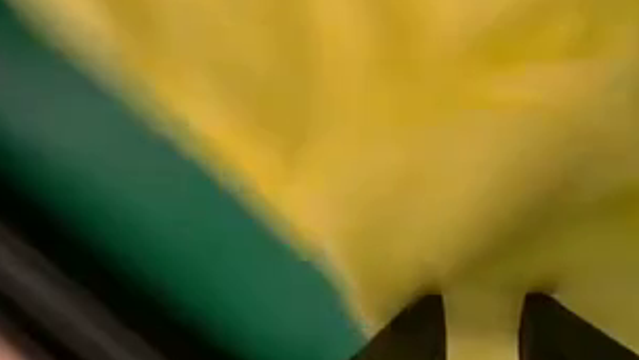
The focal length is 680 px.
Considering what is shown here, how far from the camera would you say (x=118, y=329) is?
221 millimetres

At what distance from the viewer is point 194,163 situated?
18.7cm

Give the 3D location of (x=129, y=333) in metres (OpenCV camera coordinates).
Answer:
(-0.059, 0.048, 0.220)

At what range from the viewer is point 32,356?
0.243 m

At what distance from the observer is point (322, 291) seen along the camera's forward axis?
18.1 cm

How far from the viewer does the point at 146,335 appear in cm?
21.9

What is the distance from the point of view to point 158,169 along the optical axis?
0.198 m

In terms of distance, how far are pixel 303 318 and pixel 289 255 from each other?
0.070ft

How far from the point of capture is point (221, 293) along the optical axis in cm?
20.6

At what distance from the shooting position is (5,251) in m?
0.238

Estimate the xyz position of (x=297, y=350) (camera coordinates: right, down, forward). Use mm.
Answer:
(-6, 49, 198)

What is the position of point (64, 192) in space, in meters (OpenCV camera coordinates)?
(-0.081, 0.004, 0.230)

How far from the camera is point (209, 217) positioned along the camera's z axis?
195 millimetres

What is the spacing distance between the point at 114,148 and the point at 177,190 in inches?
0.96
